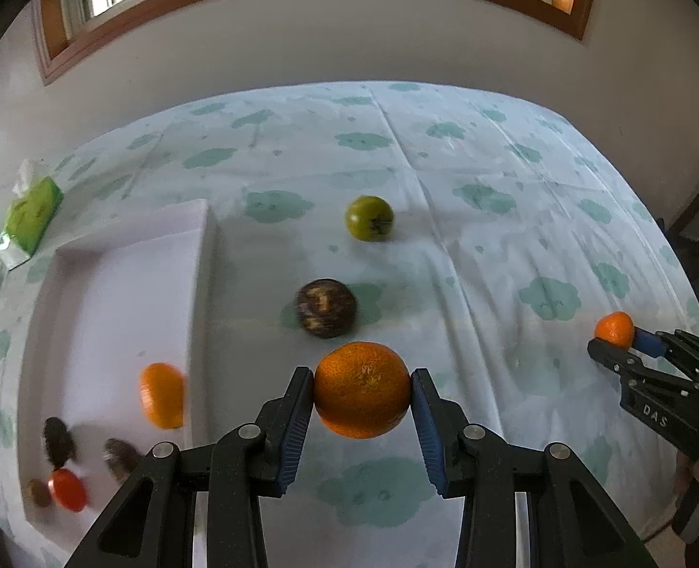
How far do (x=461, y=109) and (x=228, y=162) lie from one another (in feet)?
1.206

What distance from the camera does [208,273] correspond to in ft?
0.682

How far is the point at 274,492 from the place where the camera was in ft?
0.205

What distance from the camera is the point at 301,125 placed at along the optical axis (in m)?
0.347

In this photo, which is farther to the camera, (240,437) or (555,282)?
(555,282)

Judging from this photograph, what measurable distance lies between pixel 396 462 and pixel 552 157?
45.6 cm

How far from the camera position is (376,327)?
0.195 meters

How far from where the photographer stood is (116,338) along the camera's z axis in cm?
18.1

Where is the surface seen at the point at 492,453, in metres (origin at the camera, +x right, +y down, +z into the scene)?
(0.038, 0.045, 0.063)

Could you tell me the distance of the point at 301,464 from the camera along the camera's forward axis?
14.7cm

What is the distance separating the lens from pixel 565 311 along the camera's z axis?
0.664 ft

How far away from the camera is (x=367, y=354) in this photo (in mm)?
113

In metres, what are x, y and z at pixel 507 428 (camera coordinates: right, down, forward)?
(0.101, 0.092, 0.155)

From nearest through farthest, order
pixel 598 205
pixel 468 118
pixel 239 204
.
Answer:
pixel 239 204 → pixel 598 205 → pixel 468 118

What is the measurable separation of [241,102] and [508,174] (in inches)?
16.63

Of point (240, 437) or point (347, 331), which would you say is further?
point (347, 331)

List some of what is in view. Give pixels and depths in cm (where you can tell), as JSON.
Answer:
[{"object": "orange", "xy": [362, 389], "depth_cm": 10.5}, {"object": "cloud-print tabletop", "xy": [504, 242], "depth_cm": 24.0}, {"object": "green tissue pack", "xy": [30, 218]}, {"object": "white tray", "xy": [118, 310], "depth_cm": 19.5}, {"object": "dark brown fruit", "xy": [326, 308], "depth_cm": 17.8}, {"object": "green fruit", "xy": [370, 218], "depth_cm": 21.3}]

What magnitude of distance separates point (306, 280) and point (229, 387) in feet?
0.305
